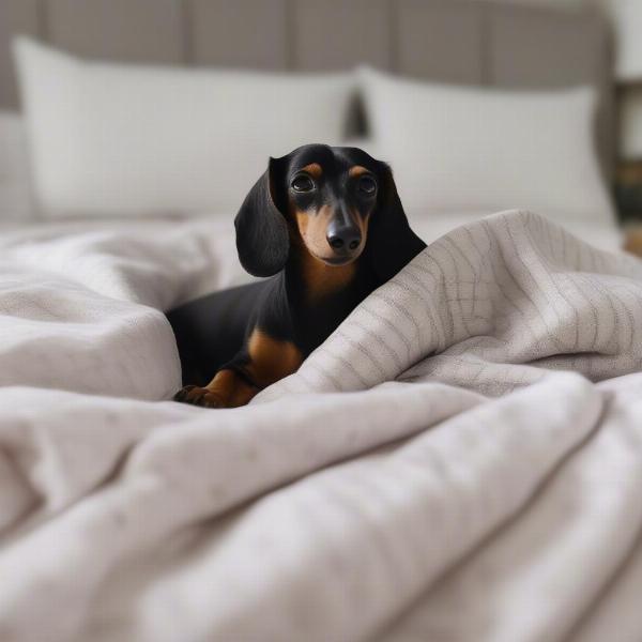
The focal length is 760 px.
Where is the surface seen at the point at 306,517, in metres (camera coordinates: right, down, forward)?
(-0.01, 0.09, 0.35)

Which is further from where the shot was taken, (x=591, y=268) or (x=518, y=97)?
(x=518, y=97)

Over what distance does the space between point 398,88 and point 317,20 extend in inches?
16.3

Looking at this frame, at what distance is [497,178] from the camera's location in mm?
1886

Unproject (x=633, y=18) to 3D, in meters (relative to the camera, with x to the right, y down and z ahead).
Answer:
(1.05, -1.02, 2.54)

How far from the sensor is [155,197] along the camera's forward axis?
5.57 feet

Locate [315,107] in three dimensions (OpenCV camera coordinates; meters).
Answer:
(-0.02, -0.55, 1.95)

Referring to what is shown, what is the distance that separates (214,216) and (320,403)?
128 cm

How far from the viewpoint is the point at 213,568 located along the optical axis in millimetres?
335

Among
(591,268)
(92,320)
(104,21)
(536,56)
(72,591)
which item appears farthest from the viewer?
(536,56)

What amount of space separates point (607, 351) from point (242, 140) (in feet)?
4.13

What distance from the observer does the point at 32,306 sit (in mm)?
652

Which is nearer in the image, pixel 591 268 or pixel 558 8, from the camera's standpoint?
pixel 591 268

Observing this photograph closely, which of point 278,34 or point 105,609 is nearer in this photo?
point 105,609

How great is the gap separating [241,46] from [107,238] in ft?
4.25

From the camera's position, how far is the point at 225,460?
1.24 feet

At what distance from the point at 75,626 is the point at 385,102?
6.11 feet

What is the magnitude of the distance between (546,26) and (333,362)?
2.30 m

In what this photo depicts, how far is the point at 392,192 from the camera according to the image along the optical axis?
2.27 ft

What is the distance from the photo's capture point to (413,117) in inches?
77.2

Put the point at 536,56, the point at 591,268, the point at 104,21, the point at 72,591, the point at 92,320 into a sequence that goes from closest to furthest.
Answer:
the point at 72,591, the point at 92,320, the point at 591,268, the point at 104,21, the point at 536,56

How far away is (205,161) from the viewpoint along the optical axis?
1.70 m

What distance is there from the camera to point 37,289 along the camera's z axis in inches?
26.8
